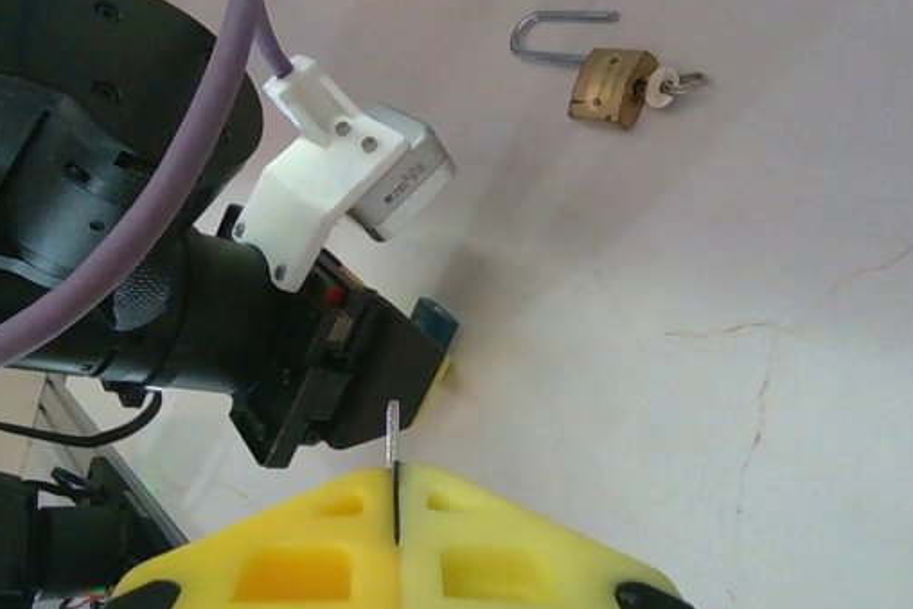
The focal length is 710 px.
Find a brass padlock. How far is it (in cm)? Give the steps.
Location: (610, 88)
Opposite edges: (599, 120), (625, 51)
Span in pixels = √((625 − 599)² + (120 − 51)²) = 74 px
Real span ≈ 2.8 cm
Distance from the camera = focal length × real span ÷ span in pixels = 710 × 2.8 ÷ 74 = 26.9 cm
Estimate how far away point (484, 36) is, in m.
0.350
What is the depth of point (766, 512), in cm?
20.9
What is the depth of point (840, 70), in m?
0.220
